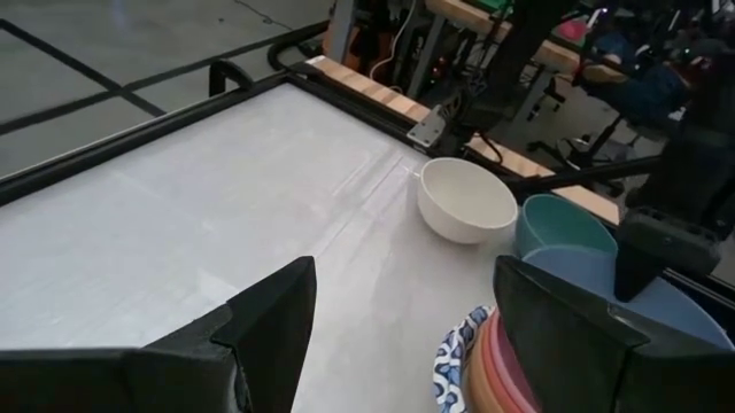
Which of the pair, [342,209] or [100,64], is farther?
[100,64]

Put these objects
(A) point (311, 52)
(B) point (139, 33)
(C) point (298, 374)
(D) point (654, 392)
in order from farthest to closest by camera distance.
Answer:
(A) point (311, 52) → (B) point (139, 33) → (C) point (298, 374) → (D) point (654, 392)

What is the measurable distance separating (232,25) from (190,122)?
2940 mm

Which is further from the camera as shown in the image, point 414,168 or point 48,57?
point 48,57

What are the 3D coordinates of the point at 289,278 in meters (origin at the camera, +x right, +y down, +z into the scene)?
(-0.019, 0.017, 0.089)

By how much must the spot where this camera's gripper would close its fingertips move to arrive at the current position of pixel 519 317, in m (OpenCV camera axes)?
(0.026, 0.007, -0.019)

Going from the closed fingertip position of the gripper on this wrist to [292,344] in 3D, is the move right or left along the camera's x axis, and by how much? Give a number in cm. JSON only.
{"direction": "left", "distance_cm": 2.8}

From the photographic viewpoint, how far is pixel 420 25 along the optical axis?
2.589 metres

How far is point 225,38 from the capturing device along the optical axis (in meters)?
2.872

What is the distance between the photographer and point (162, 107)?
6.716 feet

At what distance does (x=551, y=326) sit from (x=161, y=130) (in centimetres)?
62.5

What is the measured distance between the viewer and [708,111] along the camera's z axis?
0.260 m

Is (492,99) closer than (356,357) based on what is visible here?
No

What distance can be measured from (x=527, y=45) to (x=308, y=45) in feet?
9.559

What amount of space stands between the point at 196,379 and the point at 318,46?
3.402 metres

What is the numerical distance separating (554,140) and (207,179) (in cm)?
299.5

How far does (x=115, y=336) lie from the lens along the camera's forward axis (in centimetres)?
34.9

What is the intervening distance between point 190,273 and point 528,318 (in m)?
0.412

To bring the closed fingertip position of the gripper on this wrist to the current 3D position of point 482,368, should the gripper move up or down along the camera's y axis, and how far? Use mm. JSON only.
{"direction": "down", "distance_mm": 119}

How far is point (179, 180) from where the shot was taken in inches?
20.25

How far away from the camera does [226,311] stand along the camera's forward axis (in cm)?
7.2

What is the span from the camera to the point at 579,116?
3.286 m

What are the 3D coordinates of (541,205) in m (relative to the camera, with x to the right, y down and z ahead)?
(0.274, -0.006, 0.596)

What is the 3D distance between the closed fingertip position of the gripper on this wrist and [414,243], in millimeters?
450

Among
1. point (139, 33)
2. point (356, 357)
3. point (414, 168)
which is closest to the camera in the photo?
point (356, 357)

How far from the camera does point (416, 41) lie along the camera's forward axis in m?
2.661

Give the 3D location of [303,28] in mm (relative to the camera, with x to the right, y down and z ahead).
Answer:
(-596, -1612, 3290)
